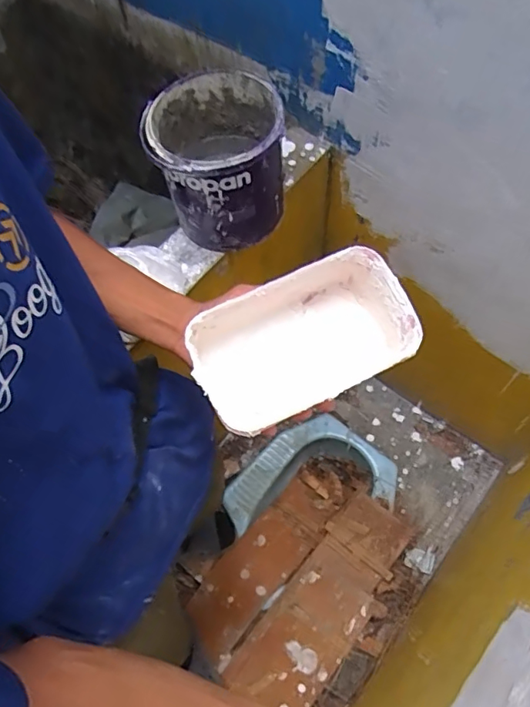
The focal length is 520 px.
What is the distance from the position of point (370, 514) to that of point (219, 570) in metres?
0.40

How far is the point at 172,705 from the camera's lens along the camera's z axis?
15.67 inches

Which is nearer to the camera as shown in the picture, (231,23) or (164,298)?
(164,298)

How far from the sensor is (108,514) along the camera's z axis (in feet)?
1.59

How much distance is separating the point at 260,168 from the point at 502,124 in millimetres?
315

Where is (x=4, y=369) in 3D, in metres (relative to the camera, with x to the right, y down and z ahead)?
(-0.167, 0.010, 0.332)

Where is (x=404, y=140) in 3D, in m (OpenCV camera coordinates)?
(0.212, -0.324, 0.792)

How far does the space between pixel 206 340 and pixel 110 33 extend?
0.94 metres

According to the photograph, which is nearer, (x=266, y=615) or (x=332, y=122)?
(x=332, y=122)

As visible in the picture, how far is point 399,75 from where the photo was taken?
706mm

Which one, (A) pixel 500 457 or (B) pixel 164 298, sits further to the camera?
(A) pixel 500 457

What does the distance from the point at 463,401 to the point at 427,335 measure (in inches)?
8.40

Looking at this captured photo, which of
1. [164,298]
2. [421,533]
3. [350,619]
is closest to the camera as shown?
[164,298]

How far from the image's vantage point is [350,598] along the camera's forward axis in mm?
1211

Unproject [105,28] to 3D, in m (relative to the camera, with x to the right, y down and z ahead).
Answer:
(-0.330, -0.675, 1.080)

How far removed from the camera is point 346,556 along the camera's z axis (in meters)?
1.26

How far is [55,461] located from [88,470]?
0.04m

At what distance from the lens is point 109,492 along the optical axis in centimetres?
46.9

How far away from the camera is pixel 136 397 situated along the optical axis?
1.740 ft

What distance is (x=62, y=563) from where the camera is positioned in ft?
1.44

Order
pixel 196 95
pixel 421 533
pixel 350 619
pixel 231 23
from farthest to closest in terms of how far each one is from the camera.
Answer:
pixel 421 533 > pixel 350 619 > pixel 231 23 > pixel 196 95

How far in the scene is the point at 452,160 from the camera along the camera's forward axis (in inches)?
30.26

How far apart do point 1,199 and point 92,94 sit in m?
1.17
